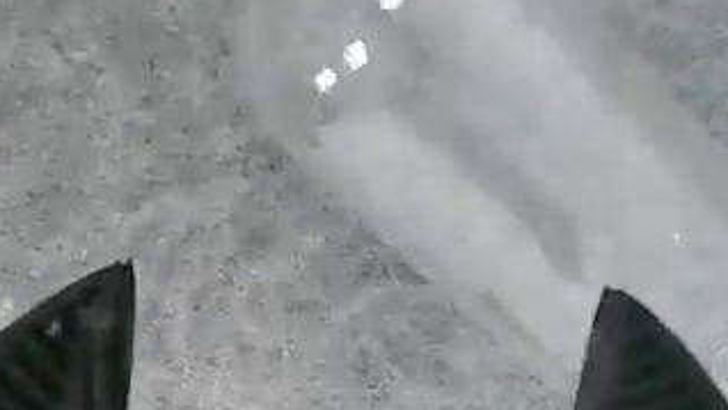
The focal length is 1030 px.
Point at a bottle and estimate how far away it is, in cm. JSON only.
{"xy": [454, 104], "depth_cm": 16.8}
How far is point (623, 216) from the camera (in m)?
0.174
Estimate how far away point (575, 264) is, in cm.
17.8
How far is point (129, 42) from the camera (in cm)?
16.8
